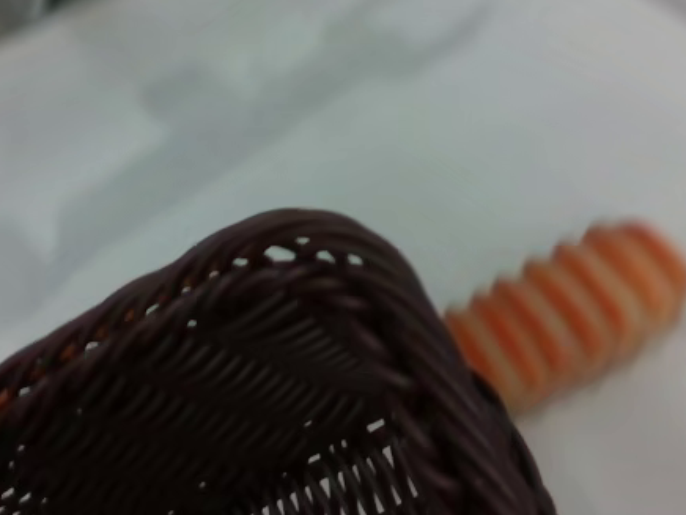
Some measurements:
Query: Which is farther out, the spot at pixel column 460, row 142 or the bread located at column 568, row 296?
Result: spot at pixel column 460, row 142
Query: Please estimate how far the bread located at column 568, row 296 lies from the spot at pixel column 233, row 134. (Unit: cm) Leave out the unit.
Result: 27.6
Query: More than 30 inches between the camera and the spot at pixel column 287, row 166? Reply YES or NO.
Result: NO
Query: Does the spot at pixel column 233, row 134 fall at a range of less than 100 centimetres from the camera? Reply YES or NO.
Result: YES
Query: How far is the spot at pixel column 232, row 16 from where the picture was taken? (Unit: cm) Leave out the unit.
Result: 71.1
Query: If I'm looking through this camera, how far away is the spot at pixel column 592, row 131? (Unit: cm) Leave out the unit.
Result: 56.8
